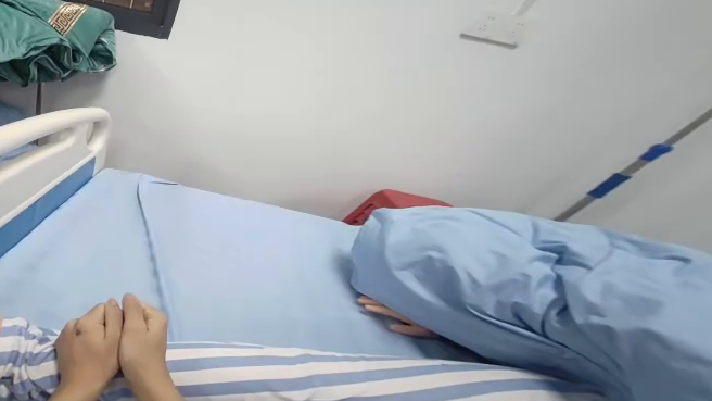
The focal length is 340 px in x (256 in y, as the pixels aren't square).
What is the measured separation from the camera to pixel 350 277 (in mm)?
882

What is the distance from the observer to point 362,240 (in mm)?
846

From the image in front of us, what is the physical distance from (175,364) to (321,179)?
4.113ft

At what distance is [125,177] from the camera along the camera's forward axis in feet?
2.583

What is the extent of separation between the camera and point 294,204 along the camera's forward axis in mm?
1545

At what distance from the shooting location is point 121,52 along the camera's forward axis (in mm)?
987

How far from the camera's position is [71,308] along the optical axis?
0.393 meters

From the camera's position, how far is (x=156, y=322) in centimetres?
33.2

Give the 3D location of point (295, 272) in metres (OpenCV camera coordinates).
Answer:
(-0.116, 0.205, 0.790)

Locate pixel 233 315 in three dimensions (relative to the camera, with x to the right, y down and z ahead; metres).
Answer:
(-0.185, 0.264, 0.582)

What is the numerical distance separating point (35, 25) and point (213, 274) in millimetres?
908

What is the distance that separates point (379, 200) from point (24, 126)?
5.014 ft

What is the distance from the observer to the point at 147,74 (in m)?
1.055

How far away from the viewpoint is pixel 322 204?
1611 millimetres

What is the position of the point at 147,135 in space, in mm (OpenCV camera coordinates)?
(-713, -326, 1125)
